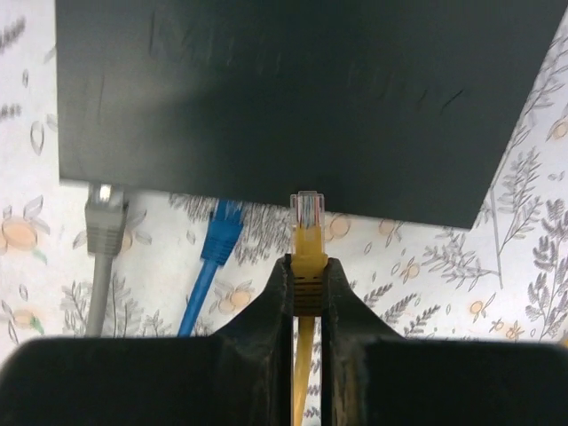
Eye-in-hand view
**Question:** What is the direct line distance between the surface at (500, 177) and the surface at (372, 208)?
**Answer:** 0.082 m

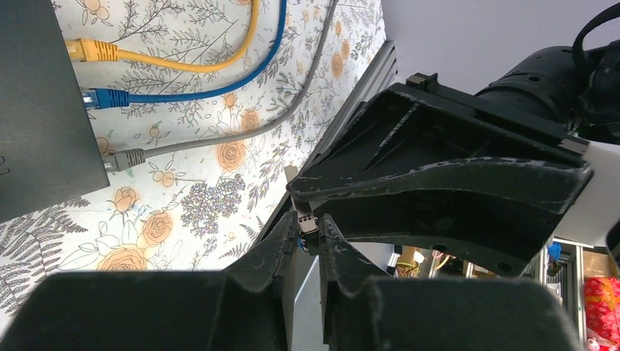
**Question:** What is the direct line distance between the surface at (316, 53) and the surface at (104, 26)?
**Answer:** 0.285 m

